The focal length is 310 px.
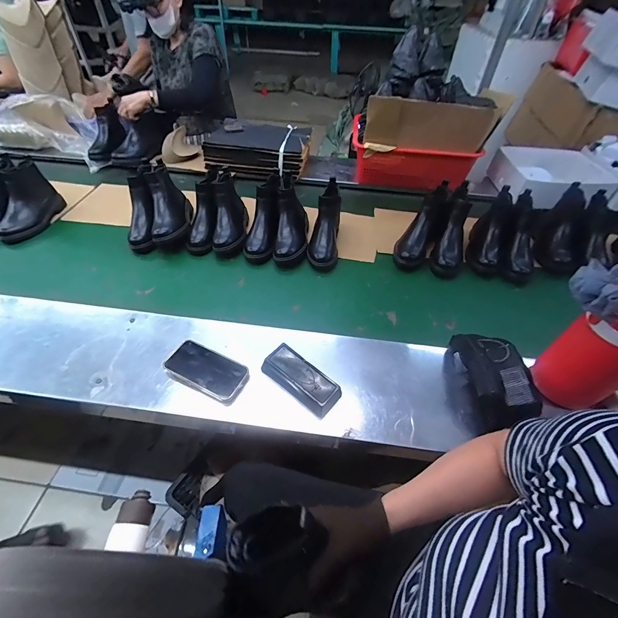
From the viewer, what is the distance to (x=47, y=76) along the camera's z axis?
1368mm

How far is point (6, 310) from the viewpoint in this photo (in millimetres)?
731

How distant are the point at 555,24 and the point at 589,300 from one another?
60.72 inches

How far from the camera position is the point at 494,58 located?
1044mm

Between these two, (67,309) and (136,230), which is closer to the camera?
(67,309)

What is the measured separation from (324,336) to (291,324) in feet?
0.342

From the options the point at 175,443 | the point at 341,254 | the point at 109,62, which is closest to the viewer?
the point at 341,254

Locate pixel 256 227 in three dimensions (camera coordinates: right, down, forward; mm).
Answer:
(-155, -240, 921)

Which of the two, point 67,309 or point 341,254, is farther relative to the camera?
point 341,254

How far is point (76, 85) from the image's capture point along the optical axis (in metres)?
1.496

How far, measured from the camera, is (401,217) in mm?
1039

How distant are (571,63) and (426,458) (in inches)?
64.36

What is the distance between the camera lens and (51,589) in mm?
279

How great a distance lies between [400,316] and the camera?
79.2 centimetres

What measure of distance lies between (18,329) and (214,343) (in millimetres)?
442

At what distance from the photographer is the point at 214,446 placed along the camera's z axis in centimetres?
97.0

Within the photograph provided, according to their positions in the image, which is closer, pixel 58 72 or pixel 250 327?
pixel 250 327

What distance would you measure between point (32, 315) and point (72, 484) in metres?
0.804

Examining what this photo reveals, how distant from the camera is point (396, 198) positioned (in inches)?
43.80

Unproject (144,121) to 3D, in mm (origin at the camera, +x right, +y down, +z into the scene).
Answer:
(-624, -711, 1189)

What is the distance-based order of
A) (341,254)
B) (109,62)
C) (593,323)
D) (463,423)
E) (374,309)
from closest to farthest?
(593,323) → (463,423) → (374,309) → (341,254) → (109,62)

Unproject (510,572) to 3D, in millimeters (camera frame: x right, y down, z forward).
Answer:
(147, 192, 228)

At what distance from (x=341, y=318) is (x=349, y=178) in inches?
29.16
